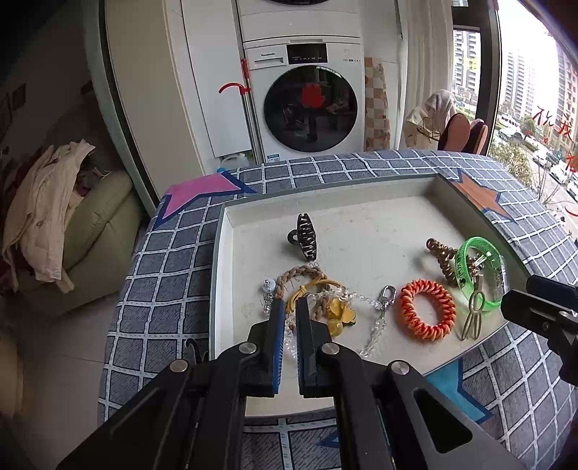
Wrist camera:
Question: Depth to the point at (410,171), please. A rough figure will do.
Answer: 32 centimeters

Question: Which of the point at (131,378) and the point at (388,215) is at the front, depth-wise?
Answer: the point at (131,378)

Question: Estimate how far from the lens the point at (350,132) is. A rough figure will do.
Answer: 109 centimeters

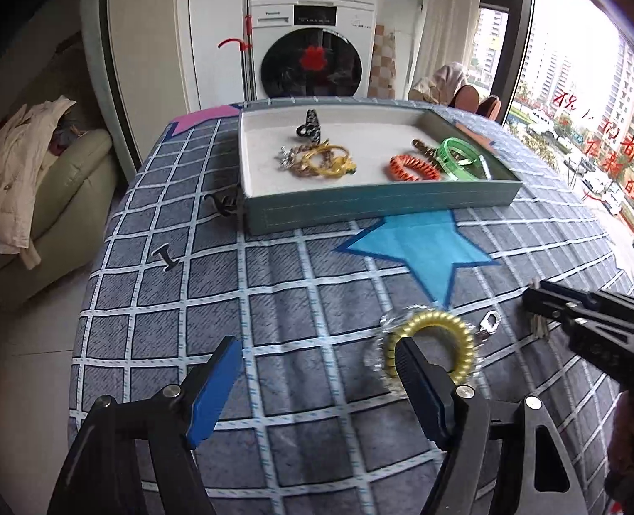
Question: Depth to the point at (218,104), please. A rough figure will do.
Answer: 104 centimeters

Question: Which of the point at (481,194) and the point at (499,102) is at the front, depth-wise?
Answer: the point at (481,194)

Question: Estimate how far from the lens the point at (353,127) is. A rough figure will do.
Answer: 32 centimeters

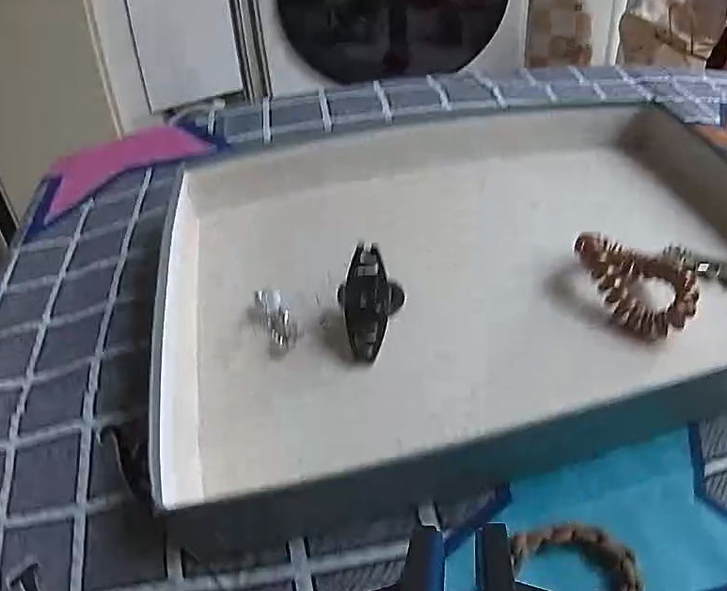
Question: Depth to the point at (50,242), please. A rough figure will do.
Answer: 34 centimeters

Question: Which of the point at (65,88) and the point at (110,326) is at the front, depth-wise?
Answer: the point at (110,326)

Question: Estimate how far from the lens the point at (31,246) is. A rough figure will do.
Answer: 34 centimeters

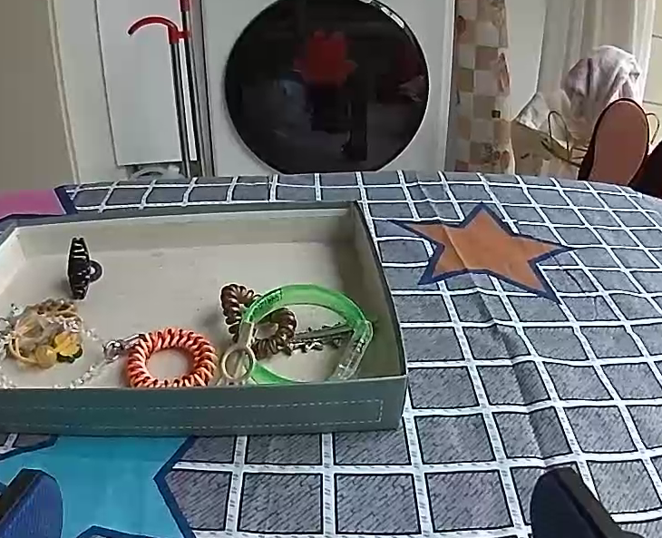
Question: Depth to the point at (522,206), please. A rough figure will do.
Answer: 52 centimeters

Question: Which of the point at (418,532) and the point at (53,50) is at the front, depth-wise?
Answer: the point at (418,532)

Question: Estimate how far from the lens the point at (254,87) is. A rough figure will do.
Answer: 129 centimeters

